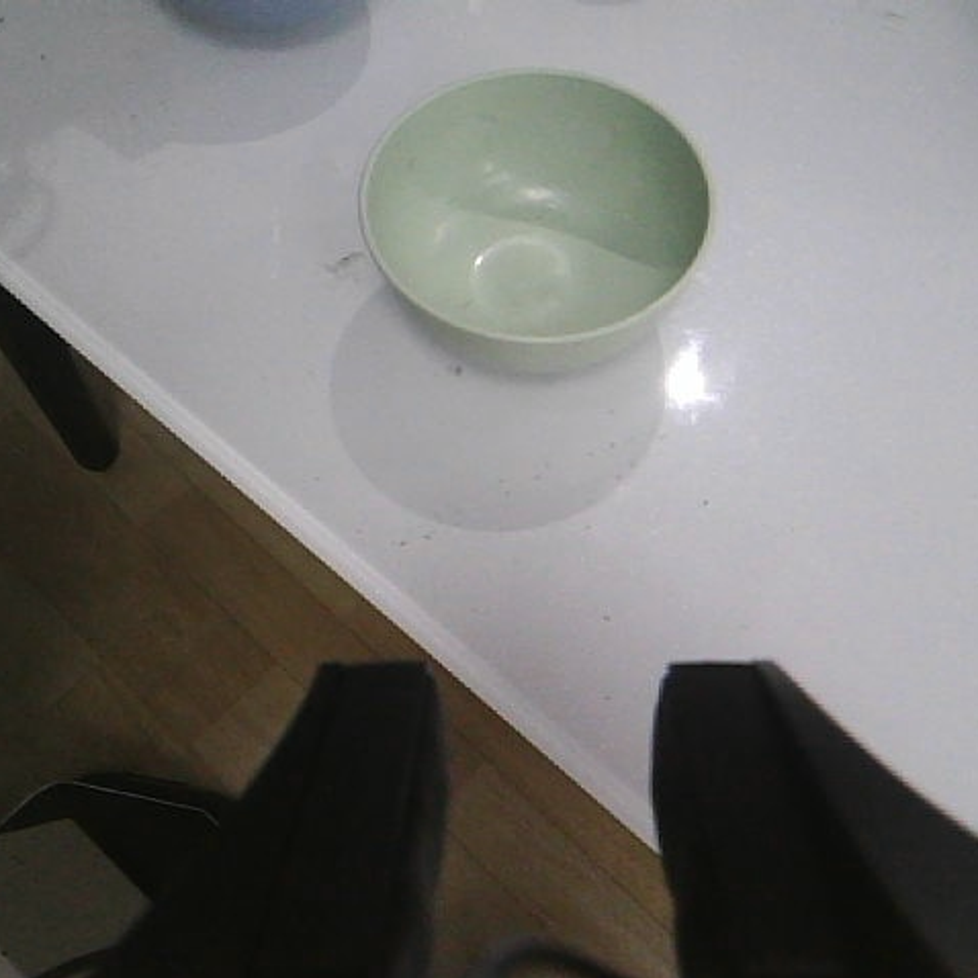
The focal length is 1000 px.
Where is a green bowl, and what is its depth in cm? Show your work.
Position in the image: (535, 205)
Endpoints: (408, 114), (662, 305)
Apparent size = √((662 - 408)² + (305 - 114)²) = 318 px
True size ≈ 12.4 cm
Depth = focal length × true size / apparent size = 1000 × 12.4 / 318 = 39.0 cm
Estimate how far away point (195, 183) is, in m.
0.456
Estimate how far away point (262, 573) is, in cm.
116.3
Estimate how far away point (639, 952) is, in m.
1.007
